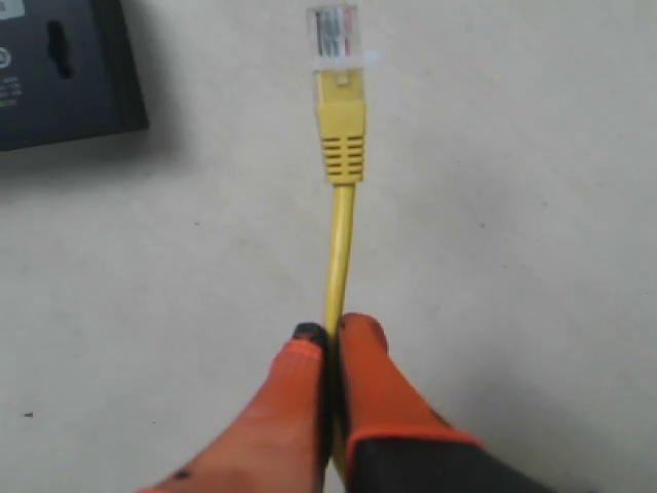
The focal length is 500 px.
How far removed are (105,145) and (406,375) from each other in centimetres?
14.2

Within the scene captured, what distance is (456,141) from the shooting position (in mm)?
184

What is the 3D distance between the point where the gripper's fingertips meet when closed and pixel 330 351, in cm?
1.6

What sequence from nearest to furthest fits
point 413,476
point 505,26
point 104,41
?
point 413,476, point 104,41, point 505,26

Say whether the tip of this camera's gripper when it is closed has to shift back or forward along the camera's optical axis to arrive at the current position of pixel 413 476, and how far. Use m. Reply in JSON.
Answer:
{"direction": "back", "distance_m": 0.059}

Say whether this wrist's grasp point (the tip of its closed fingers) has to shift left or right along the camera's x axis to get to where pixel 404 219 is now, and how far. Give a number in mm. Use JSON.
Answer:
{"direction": "right", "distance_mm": 27}

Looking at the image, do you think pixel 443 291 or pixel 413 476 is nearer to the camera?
pixel 413 476

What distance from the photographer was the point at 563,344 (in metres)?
0.199

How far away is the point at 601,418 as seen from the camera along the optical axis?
20.4 cm

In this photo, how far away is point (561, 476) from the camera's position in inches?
8.19

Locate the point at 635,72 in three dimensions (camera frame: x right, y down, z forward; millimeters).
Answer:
(112, -55, 185)

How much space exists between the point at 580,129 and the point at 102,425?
0.215 metres

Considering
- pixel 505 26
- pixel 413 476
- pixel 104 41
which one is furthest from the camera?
pixel 505 26

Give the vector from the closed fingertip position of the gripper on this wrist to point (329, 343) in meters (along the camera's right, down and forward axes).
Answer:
(-0.001, -0.009, -0.014)

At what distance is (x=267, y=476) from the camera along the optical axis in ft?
0.204

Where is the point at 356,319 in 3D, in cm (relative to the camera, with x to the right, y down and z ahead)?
(0.7, 2.2, 11.7)

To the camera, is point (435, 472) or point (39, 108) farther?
point (39, 108)

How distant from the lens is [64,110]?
0.155m

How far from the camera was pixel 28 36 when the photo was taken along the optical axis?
15.1cm

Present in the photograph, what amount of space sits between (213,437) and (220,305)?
55 millimetres

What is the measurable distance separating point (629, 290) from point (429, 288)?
7.7 centimetres

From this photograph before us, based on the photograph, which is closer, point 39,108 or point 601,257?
point 39,108

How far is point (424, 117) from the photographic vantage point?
183mm

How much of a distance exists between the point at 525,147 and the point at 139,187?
14.2 centimetres

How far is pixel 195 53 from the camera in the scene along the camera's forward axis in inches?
6.98

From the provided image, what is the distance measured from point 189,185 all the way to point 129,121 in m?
0.032

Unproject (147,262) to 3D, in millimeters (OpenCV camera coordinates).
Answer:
(-68, 15, 190)
